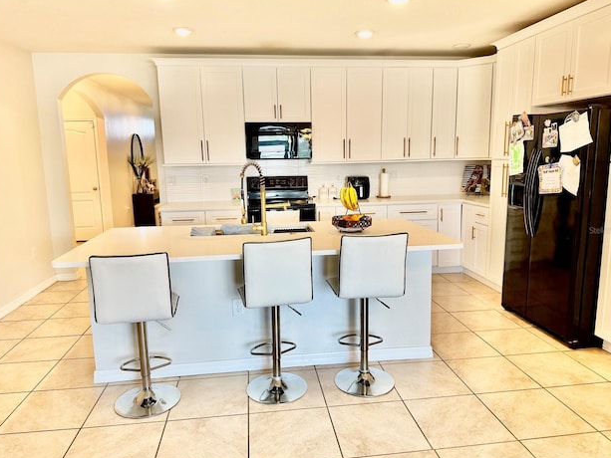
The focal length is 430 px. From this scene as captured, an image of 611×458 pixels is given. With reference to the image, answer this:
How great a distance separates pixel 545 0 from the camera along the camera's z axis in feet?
10.4

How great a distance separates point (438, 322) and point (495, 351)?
611mm

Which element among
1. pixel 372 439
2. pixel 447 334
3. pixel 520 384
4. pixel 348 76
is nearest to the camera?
pixel 372 439

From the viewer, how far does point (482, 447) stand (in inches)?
80.1

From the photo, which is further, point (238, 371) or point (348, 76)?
point (348, 76)

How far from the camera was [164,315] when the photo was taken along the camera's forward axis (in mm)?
2247

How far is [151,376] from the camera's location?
269 cm

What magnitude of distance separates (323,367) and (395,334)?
1.80 feet

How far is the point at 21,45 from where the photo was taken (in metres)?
4.24

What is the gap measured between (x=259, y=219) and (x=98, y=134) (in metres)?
3.87

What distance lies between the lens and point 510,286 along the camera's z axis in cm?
370

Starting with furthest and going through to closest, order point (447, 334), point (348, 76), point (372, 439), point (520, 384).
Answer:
point (348, 76) > point (447, 334) > point (520, 384) > point (372, 439)

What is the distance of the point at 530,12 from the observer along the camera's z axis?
11.3 ft

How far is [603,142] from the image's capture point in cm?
278

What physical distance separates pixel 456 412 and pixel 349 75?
11.9ft

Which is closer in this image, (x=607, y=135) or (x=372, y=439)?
(x=372, y=439)

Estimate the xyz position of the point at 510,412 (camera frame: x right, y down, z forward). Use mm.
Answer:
(1120, 1003, 2313)

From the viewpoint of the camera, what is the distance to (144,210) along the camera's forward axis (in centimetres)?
771

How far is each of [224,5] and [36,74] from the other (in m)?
2.73

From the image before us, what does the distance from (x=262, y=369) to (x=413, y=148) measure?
320 cm

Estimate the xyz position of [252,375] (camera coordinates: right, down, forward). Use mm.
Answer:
(-343, 956, 2769)

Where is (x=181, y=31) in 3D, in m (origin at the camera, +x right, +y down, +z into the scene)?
(-1.10, -1.76, 3.79)

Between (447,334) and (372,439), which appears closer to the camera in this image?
(372,439)
